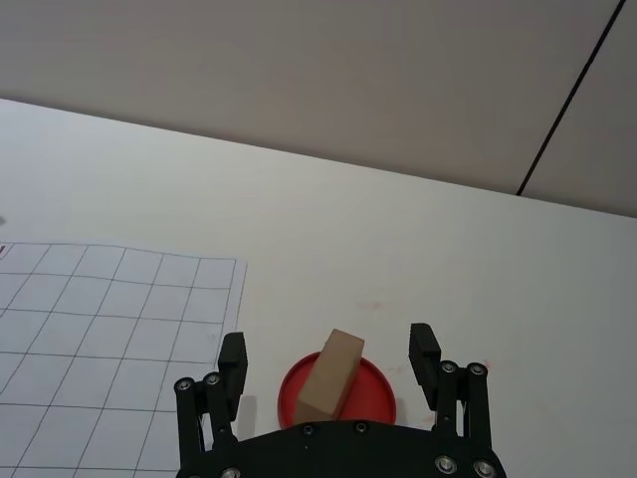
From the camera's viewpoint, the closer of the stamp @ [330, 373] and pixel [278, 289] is the stamp @ [330, 373].
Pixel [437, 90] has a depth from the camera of 377 mm.
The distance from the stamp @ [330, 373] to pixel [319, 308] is 80 mm.
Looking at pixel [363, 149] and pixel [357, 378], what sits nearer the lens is pixel [357, 378].
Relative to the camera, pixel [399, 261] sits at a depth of 320 mm.
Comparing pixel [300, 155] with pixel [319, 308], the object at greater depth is pixel [300, 155].
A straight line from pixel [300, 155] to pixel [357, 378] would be 244 mm long.
